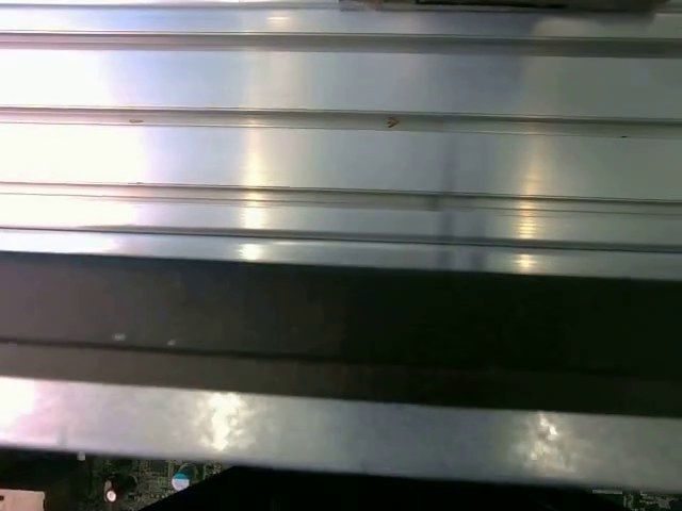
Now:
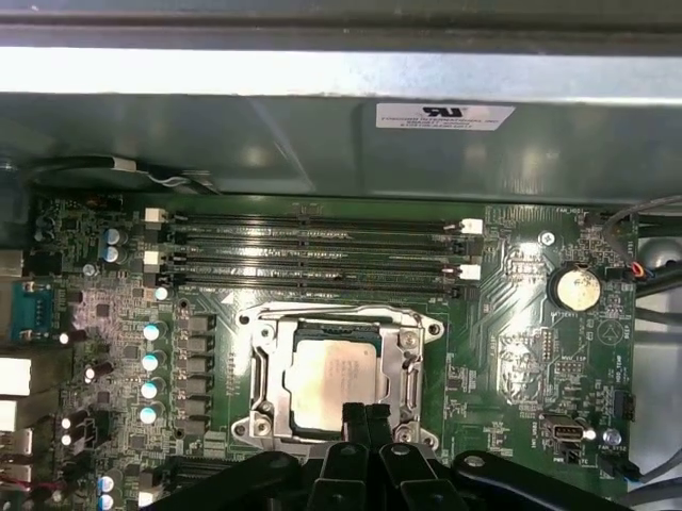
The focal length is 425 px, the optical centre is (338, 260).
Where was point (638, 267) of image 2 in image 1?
out of view
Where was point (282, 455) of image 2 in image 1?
out of view
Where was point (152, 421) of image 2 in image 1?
out of view
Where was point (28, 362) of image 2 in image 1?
[41, 495]
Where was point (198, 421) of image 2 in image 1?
out of view
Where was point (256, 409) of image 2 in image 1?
out of view
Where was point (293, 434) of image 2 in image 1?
out of view
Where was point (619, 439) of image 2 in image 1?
out of view
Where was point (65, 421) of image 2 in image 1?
out of view
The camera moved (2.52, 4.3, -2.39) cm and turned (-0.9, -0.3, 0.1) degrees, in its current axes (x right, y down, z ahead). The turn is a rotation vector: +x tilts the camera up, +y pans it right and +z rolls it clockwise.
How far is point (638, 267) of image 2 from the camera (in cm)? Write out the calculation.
Match in image 1: out of view, so can't triangulate
Depth by eye ≈ 18.2 cm
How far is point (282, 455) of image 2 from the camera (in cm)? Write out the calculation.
Match in image 1: out of view, so can't triangulate
Depth by eye ≈ 11.1 cm
